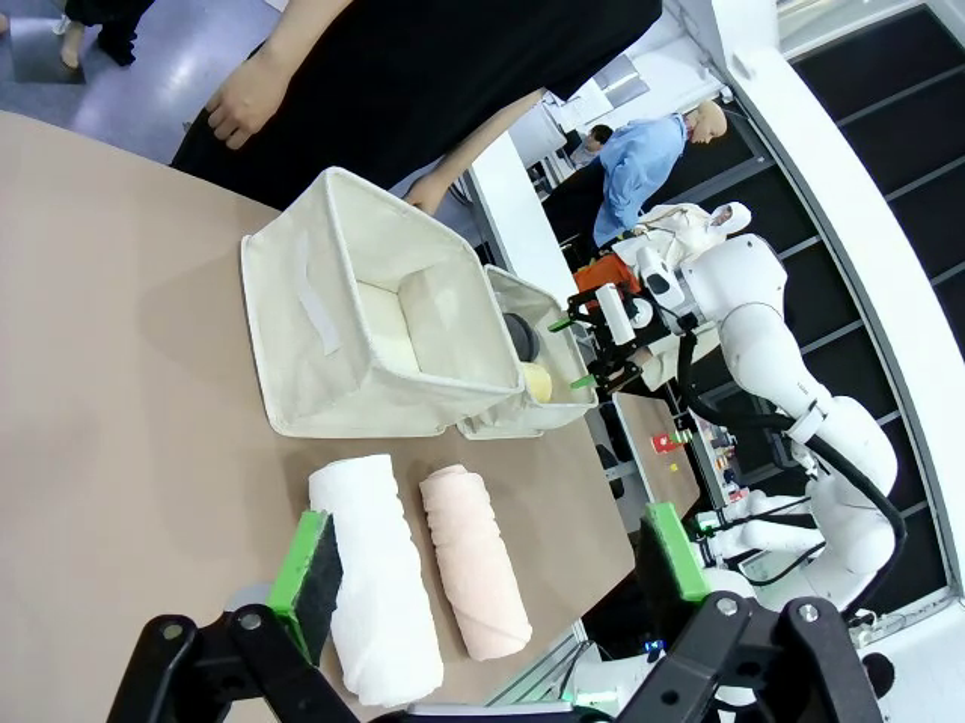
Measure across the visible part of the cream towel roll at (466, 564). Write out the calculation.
Physical size ≈ 7.4 cm
Opposite edges: (441, 572), (507, 552)
Size in pixels = √((507 - 441)² + (572 - 552)²) = 69 px
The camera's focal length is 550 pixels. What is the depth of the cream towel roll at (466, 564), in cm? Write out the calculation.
Depth = focal length · physical size / size in pixels = 550 · 7.4 / 69 = 59.0 cm
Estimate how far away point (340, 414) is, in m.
0.477
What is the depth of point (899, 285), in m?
2.888
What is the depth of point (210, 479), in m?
0.384
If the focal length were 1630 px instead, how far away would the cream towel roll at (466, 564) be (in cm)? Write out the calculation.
Depth = focal length · physical size / size in pixels = 1630 · 7.4 / 69 = 174.8 cm
